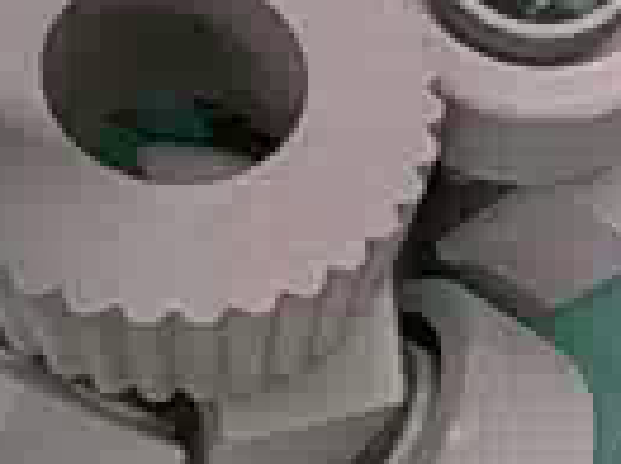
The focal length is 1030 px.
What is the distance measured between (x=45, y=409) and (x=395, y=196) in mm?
89

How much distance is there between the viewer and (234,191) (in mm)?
202

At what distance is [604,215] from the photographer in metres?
0.295

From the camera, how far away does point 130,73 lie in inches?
10.08

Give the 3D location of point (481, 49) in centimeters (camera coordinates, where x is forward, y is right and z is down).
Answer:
(25.4, 4.3, -4.5)

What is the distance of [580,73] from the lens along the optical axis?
244 mm

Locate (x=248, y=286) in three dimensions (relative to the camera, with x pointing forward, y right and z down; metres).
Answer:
(0.196, -0.010, 0.010)

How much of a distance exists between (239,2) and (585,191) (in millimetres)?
122

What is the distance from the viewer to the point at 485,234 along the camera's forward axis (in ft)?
1.024

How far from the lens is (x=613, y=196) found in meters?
0.297

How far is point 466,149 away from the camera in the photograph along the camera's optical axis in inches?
10.35

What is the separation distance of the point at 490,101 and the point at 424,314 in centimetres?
8.1

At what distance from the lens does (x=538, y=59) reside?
0.252m

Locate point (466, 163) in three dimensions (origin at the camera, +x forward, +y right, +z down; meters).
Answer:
(0.270, 0.042, -0.018)

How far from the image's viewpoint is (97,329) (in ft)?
0.659
